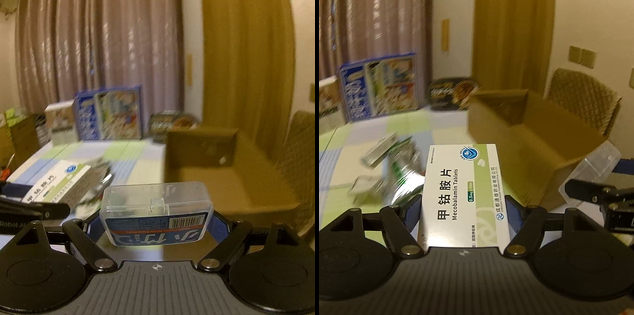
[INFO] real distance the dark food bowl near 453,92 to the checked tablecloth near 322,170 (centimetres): 51.7
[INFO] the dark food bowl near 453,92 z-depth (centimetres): 64.2
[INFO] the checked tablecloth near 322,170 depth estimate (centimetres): 36.1
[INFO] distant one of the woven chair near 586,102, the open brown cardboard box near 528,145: woven chair
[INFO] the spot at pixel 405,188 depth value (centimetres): 31.8
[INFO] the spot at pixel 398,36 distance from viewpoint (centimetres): 111.8
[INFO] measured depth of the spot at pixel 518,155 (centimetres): 32.2
